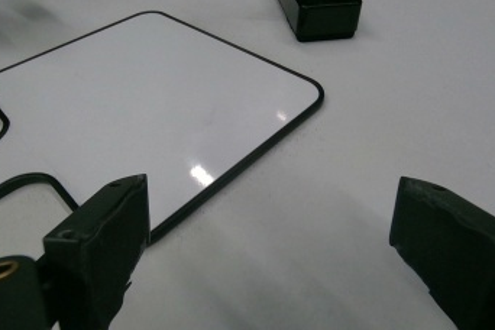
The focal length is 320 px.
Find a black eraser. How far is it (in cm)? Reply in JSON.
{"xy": [323, 15], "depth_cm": 23.8}
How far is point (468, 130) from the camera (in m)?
0.179
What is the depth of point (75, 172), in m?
0.168
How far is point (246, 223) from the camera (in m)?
0.146
